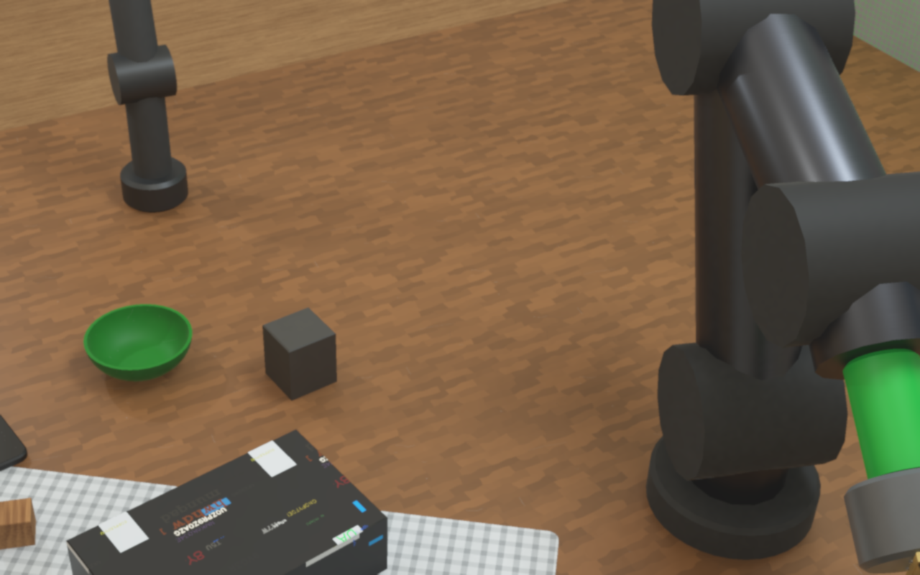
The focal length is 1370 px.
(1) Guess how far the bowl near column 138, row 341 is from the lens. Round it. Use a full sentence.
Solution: The distance from the camera to the bowl near column 138, row 341 comes out to 128 cm.
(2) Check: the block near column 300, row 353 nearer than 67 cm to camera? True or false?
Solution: False
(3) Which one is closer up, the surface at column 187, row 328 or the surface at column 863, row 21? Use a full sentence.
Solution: Comparing the surface at column 187, row 328 and the surface at column 863, row 21, the smaller distance from the camera belongs to the surface at column 187, row 328.
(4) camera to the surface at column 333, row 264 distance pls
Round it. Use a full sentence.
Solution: From the lens, the surface at column 333, row 264 is about 139 cm away.
